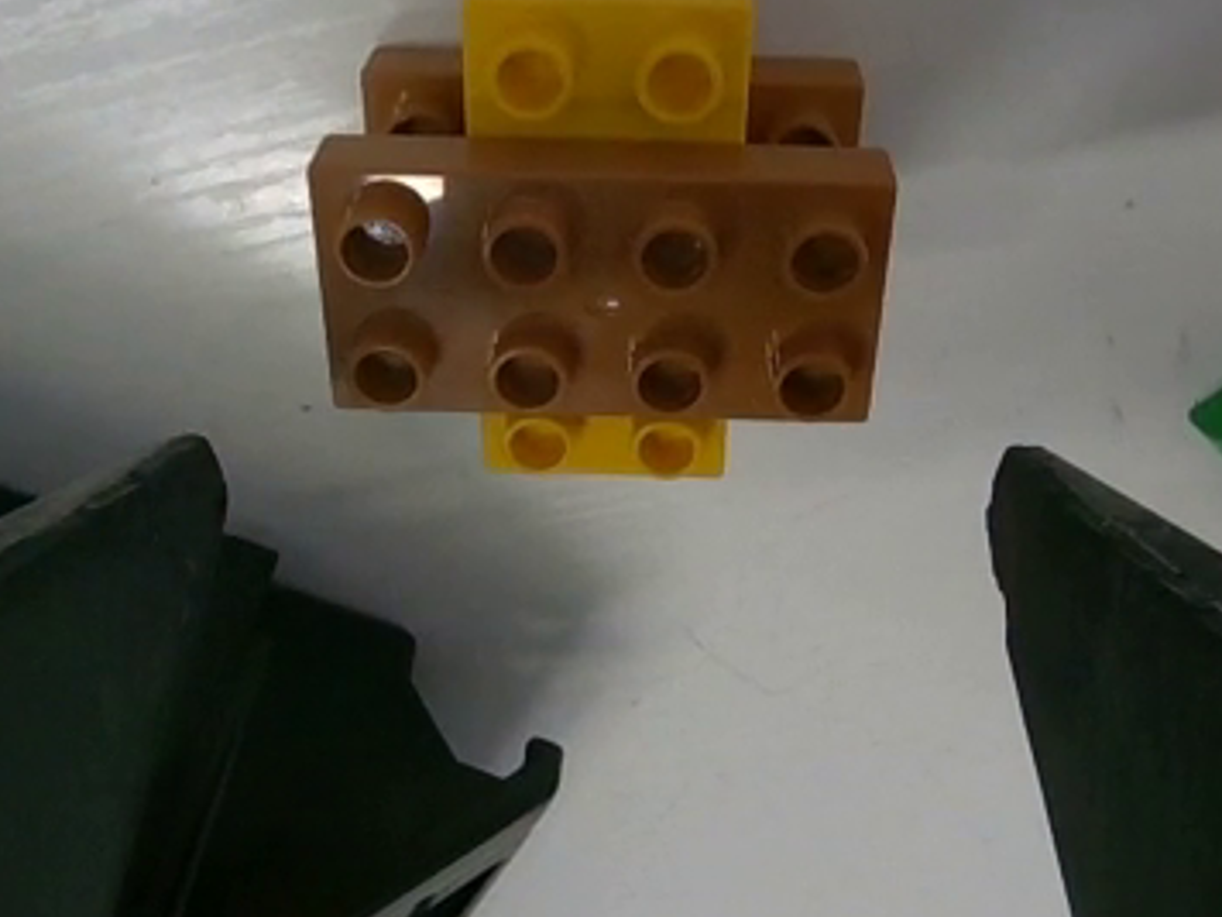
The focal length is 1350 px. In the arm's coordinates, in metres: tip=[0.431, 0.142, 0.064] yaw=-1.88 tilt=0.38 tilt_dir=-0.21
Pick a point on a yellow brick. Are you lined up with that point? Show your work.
Yellow brick: at (609, 36)
Where the gripper would land: (605, 428)
Offset right in the image ≈ 0.001 m
Offset up in the image ≈ 0.044 m
Image right, in the arm's axes = (cos(yaw), sin(yaw)) = (cos(-1.88), sin(-1.88)) = (-0.304, -0.953)
Image up, in the arm's axes = (-sin(yaw), cos(yaw)) = (0.953, -0.304)
Move = offset right × image right + offset up × image up = 0.001 × (-0.304, -0.953) + 0.044 × (0.953, -0.304) = (0.042, -0.014) m
New position = tip + move = (0.431, 0.142) + (0.042, -0.014) = (0.473, 0.128) m
Distance to move = √(0.042² + (-0.014)²) = 0.044 m
Lined up (within 0.02 m)? 0.044 ≥ 0.02, so no
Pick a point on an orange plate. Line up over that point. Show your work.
Orange plate: at (602, 276)
Where the gripper would land: (605, 428)
Offset right in the image ≈ 0.000 m
Offset up in the image ≈ 0.020 m
Image right, in the arm's axes = (cos(yaw), sin(yaw)) = (cos(-1.88), sin(-1.88)) = (-0.304, -0.953)
Image up, in the arm's axes = (-sin(yaw), cos(yaw)) = (0.953, -0.304)
Move = offset right × image right + offset up × image up = 0.000 × (-0.304, -0.953) + 0.020 × (0.953, -0.304) = (0.019, -0.006) m
New position = tip + move = (0.431, 0.142) + (0.019, -0.006) = (0.450, 0.136) m
Distance to move = √(0.019² + (-0.006)²) = 0.01992 m
Lined up before moving (within 0.02 m)? 0.01992 < 0.02, so yes
